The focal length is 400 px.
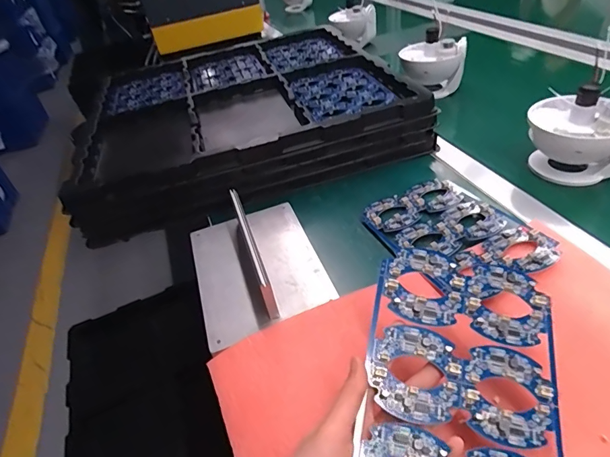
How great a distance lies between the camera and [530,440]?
0.898ft

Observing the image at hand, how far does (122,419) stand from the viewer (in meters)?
0.821

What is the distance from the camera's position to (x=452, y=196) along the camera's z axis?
522 mm

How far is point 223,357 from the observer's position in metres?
0.385

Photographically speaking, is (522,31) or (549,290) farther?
(522,31)

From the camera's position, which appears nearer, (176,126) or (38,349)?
(176,126)

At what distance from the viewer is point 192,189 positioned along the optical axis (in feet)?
1.773

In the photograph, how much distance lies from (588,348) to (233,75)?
0.743 meters

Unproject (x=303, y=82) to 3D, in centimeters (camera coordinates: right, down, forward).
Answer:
(-0.3, -26.5, 72.8)

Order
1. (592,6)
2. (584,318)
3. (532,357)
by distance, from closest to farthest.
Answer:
(532,357) → (584,318) → (592,6)

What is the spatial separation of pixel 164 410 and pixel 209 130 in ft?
1.959

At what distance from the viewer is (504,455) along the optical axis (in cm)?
26.8

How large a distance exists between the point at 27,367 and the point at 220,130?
1.183 metres

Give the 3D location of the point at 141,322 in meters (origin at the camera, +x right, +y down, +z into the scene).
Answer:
(-0.376, 0.217, 0.924)

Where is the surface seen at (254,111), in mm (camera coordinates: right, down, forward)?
(-86, -203, 693)

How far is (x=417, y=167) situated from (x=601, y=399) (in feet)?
1.247

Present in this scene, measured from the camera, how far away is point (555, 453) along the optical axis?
0.272 meters

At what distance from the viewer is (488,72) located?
2.703ft

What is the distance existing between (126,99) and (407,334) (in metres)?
0.739

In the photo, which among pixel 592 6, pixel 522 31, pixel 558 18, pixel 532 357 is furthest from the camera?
pixel 558 18

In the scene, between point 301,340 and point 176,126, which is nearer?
point 301,340

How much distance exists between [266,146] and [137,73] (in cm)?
50.5

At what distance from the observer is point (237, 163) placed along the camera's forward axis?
541 millimetres
